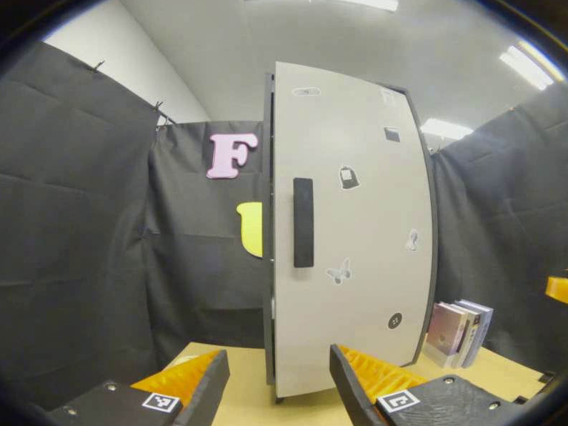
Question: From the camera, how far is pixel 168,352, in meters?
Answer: 0.864 m.

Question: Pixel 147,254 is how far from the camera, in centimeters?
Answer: 98.3 cm.

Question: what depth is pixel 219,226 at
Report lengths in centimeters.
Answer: 114.7 cm.

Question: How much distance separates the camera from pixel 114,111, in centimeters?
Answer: 83.9 cm.

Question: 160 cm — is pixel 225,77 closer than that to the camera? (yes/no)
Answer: No.

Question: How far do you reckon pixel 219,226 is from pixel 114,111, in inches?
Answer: 36.9 in.

